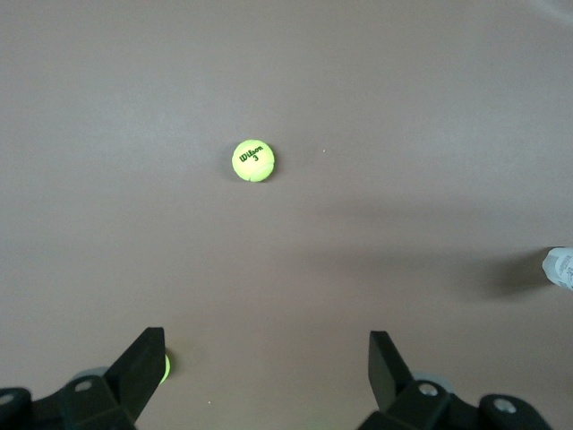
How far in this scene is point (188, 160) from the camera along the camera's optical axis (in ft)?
1.994

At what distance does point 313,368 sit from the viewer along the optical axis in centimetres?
67.4

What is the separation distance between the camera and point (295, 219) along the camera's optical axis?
628 mm

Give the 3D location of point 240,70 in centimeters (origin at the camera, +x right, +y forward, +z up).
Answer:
(-8.3, 58.5, 25.1)

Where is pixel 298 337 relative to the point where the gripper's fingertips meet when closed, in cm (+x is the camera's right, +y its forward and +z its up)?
(2.8, 49.9, -16.4)

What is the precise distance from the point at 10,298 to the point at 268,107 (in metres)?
0.593

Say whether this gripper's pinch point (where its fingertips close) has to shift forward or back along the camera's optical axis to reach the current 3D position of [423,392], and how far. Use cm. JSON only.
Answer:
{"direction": "back", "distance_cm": 6.1}

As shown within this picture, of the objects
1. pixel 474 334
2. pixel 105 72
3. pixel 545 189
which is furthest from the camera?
pixel 474 334

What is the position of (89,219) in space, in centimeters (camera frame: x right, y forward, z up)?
(-36.1, 62.1, -0.2)

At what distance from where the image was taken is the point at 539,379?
687mm

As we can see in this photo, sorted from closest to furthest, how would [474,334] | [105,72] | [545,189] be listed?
1. [105,72]
2. [545,189]
3. [474,334]

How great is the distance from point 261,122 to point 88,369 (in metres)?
0.576

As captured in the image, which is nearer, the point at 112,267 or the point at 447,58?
the point at 447,58

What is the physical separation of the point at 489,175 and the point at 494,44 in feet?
0.728

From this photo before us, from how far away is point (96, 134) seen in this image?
598 millimetres

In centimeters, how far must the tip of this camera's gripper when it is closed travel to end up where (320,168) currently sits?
47.9

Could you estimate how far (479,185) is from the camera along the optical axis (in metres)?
0.624

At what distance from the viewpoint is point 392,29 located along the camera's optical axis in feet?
1.903

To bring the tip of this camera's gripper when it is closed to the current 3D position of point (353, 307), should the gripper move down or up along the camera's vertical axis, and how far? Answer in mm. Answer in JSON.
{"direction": "down", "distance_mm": 106}

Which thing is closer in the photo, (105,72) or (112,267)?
(105,72)

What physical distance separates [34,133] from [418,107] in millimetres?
668

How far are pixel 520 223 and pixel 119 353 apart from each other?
0.796 metres

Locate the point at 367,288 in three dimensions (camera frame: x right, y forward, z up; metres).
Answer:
(0.147, 0.650, -0.131)

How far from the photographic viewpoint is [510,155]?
617 mm

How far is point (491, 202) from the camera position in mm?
630

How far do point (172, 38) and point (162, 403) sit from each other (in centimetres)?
67.7

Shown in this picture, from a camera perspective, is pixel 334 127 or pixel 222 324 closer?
pixel 334 127
